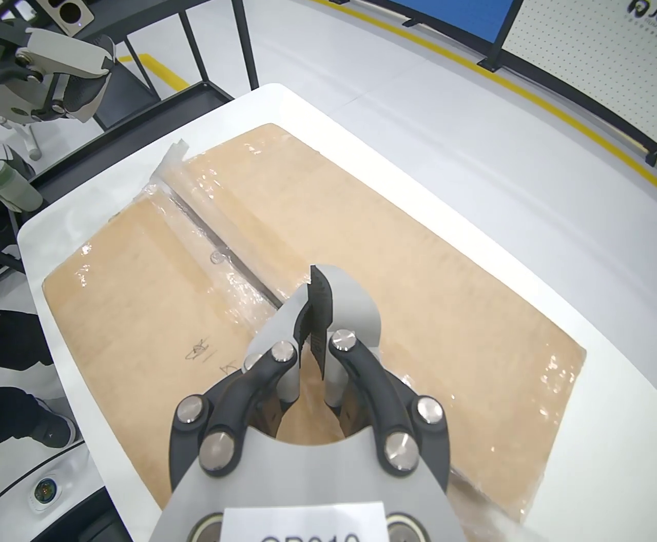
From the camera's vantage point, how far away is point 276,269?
16.6cm

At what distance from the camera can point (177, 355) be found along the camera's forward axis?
0.152 meters

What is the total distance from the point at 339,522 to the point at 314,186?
0.683ft

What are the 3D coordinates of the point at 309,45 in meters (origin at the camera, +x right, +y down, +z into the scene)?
(-0.087, -1.723, 1.694)

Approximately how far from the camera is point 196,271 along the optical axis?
164 mm

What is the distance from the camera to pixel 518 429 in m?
0.139

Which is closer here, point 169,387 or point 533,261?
point 169,387

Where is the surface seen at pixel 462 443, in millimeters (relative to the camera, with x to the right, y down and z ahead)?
(74, 85, 130)

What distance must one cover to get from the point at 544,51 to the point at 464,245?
79.09 inches

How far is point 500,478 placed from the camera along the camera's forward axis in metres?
0.127

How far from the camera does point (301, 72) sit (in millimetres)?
1557

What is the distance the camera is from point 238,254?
0.168 metres

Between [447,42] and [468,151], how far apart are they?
123.6 cm

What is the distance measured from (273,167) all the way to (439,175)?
1.248 m

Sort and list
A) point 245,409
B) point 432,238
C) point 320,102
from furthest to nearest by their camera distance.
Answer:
1. point 320,102
2. point 432,238
3. point 245,409

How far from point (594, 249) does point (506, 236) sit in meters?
0.421

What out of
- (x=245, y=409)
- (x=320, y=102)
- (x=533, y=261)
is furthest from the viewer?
(x=320, y=102)

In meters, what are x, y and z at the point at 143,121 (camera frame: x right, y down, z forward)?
(-0.608, -0.546, 0.804)

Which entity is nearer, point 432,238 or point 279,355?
point 279,355

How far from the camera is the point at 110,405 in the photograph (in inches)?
5.96

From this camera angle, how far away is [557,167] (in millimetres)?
1237

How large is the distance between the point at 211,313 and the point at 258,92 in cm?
59.4

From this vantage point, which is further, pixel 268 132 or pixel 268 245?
pixel 268 132
